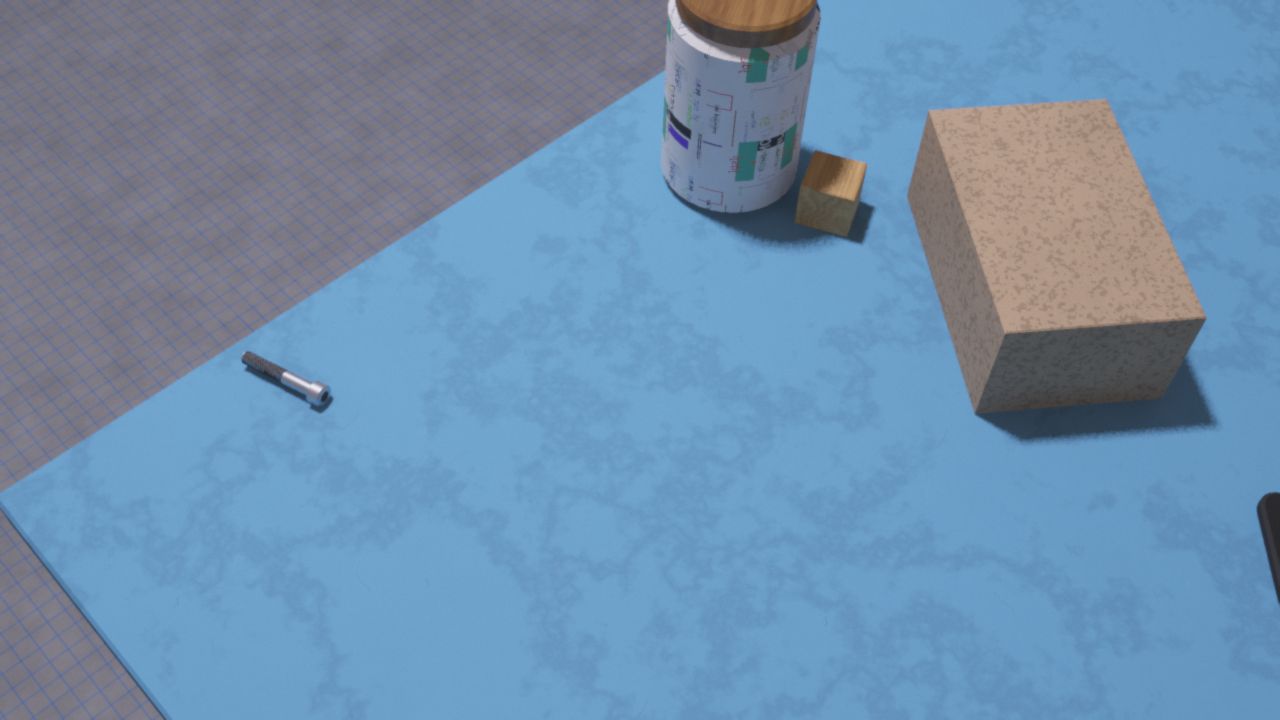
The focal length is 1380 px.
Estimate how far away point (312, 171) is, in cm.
211.5
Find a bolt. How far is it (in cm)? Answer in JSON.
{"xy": [288, 378], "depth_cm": 74.2}
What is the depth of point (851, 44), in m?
0.930
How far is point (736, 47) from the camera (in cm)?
73.3
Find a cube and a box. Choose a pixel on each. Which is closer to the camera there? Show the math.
Cube: at (830, 193), depth ~ 80.2 cm
Box: at (1049, 257), depth ~ 72.3 cm
Comparison: 72.3 < 80.2
Closer to the camera: box
